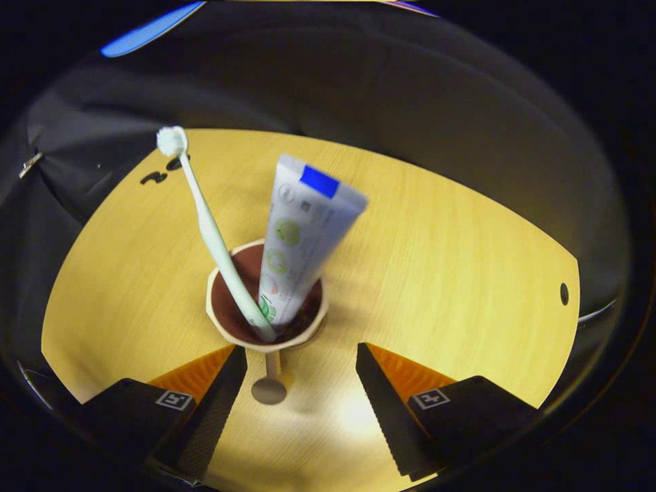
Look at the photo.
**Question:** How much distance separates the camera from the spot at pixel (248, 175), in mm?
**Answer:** 312 mm.

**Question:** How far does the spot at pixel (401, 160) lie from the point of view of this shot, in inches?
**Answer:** 14 in.

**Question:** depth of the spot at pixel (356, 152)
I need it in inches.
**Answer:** 14 in.

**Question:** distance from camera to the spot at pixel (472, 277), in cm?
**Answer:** 25 cm.

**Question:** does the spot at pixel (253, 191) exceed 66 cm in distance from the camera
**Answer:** No.

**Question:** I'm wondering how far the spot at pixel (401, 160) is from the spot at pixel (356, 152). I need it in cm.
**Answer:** 8 cm.

